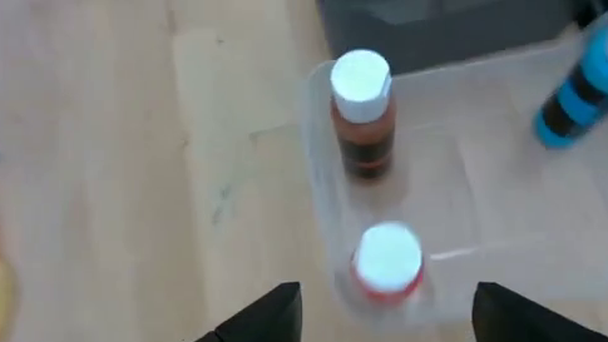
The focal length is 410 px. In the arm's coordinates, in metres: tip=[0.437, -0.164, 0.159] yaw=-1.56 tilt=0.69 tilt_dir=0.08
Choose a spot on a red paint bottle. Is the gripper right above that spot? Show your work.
Red paint bottle: pixel (385, 262)
Going straight down, the gripper lands at: (381, 335)
Gap right in the image ≈ 0.001 m
Gap up in the image ≈ 0.018 m
Image right, in the arm's axes = (cos(yaw), sin(yaw)) = (cos(-1.56), sin(-1.56)) = (0.011, -1.000)
Image up, in the arm's axes = (-sin(yaw), cos(yaw)) = (1.000, 0.011)
Move = gap right × image right + gap up × image up = 0.001 × (0.011, -1.000) + 0.018 × (1.000, 0.011) = (0.018, -0.001) m
Target = tip + move = (0.437, -0.164) + (0.018, -0.001) = (0.455, -0.165) m
Distance to move = √(0.018² + (-0.001)²) = 0.018 m
Lined up (within 0.02 m)? 0.018 < 0.02, so yes
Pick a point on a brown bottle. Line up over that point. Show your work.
Brown bottle: pixel (361, 95)
Going straight down, the gripper lands at: (381, 335)
Gap right in the image ≈ -0.007 m
Gap up in the image ≈ 0.087 m
Image right, in the arm's axes = (cos(yaw), sin(yaw)) = (cos(-1.56), sin(-1.56)) = (0.011, -1.000)
Image up, in the arm's axes = (-sin(yaw), cos(yaw)) = (1.000, 0.011)
Move = gap right × image right + gap up × image up = -0.007 × (0.011, -1.000) + 0.087 × (1.000, 0.011) = (0.087, 0.008) m
Target = tip + move = (0.437, -0.164) + (0.087, 0.008) = (0.524, -0.156) m
Distance to move = √(0.087² + 0.008²) = 0.087 m
Lined up before the move (within 0.02 m)? 0.087 ≥ 0.02, so no
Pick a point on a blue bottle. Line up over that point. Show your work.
Blue bottle: pixel (596, 75)
Going straight down, the gripper lands at: (381, 335)
Gap right in the image ≈ 0.107 m
Gap up in the image ≈ 0.117 m
Image right, in the arm's axes = (cos(yaw), sin(yaw)) = (cos(-1.56), sin(-1.56)) = (0.011, -1.000)
Image up, in the arm's axes = (-sin(yaw), cos(yaw)) = (1.000, 0.011)
Move = gap right × image right + gap up × image up = 0.107 × (0.011, -1.000) + 0.117 × (1.000, 0.011) = (0.118, -0.106) m
Target = tip + move = (0.437, -0.164) + (0.118, -0.106) = (0.555, -0.270) m
Distance to move = √(0.118² + (-0.106)²) = 0.159 m
Lined up before the move (within 0.02 m)? 0.159 ≥ 0.02, so no
